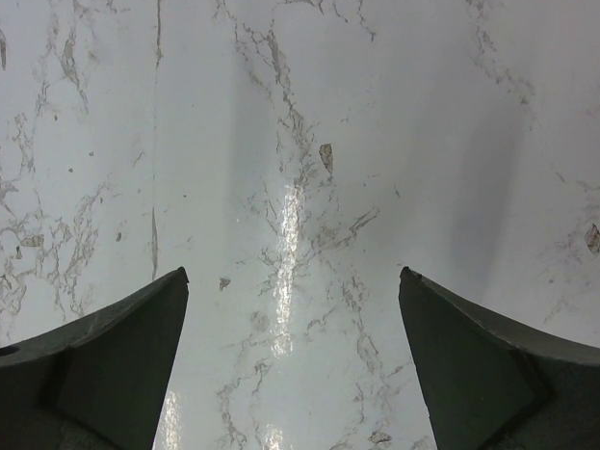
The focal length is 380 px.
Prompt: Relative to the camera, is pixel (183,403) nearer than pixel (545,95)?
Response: No

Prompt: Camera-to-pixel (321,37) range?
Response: 19 centimetres from the camera.

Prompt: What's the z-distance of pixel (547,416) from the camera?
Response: It's about 6 centimetres away.

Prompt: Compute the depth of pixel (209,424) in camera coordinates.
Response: About 25 centimetres.

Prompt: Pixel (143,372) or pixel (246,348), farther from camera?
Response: Farther: pixel (246,348)

